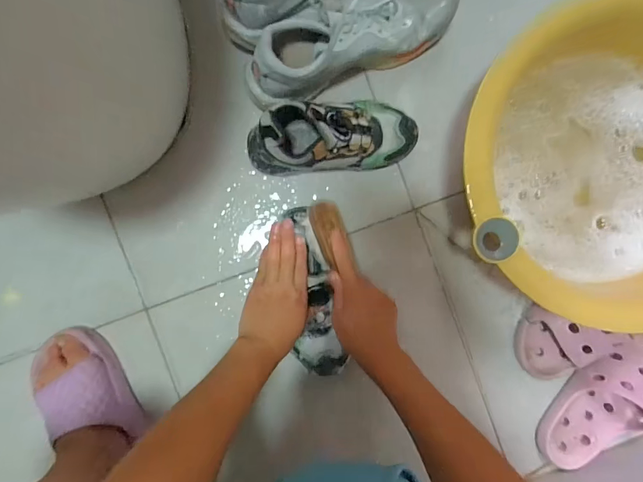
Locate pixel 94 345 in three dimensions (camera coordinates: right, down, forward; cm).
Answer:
(-30.1, 13.8, 48.7)

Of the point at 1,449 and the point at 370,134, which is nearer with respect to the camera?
the point at 370,134

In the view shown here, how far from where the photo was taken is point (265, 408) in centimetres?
50.7

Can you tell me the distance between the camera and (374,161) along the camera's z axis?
47.9cm

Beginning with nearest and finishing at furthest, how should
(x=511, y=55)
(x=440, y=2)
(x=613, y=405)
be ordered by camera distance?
(x=511, y=55) → (x=440, y=2) → (x=613, y=405)

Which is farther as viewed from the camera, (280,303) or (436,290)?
(436,290)

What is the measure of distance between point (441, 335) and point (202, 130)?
1.448ft

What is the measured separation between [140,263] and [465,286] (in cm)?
45.6

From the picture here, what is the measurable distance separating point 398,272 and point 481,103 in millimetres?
247

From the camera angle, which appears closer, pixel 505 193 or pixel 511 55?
pixel 511 55

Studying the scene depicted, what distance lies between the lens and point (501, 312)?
0.524 m

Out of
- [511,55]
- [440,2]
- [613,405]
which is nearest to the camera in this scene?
[511,55]

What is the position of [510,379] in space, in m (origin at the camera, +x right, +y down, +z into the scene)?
(0.270, 0.197, 0.526)

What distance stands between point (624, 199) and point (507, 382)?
0.939ft

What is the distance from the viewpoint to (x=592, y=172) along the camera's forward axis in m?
0.468

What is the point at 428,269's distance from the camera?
0.526 m

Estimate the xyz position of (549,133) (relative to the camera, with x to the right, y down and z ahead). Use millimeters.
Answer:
(288, -136, 465)

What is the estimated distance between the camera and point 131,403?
488 mm

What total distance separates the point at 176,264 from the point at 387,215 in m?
0.303

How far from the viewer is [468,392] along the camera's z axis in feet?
1.707

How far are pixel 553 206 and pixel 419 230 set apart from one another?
16.8 centimetres

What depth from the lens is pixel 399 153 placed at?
1.592 feet

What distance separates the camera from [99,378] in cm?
46.7
